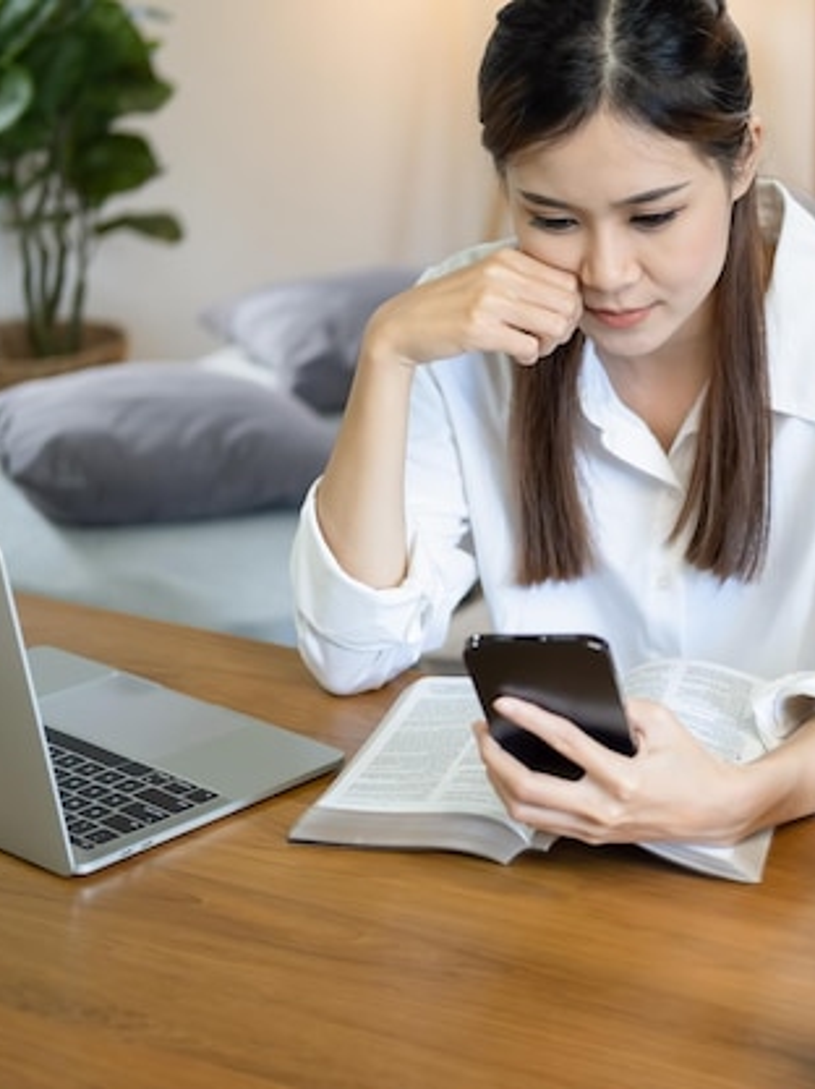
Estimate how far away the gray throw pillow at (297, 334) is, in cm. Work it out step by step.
Edge pixels: (202, 320), (418, 273)
Physical span ≈ 37.2 cm
Apparent span = √((418 − 202)² + (320 − 273)²) = 221 px
Focal length ≈ 2140 px
Depth = focal length × physical span / apparent span = 2140 × 37.2 / 221 = 360.2 cm
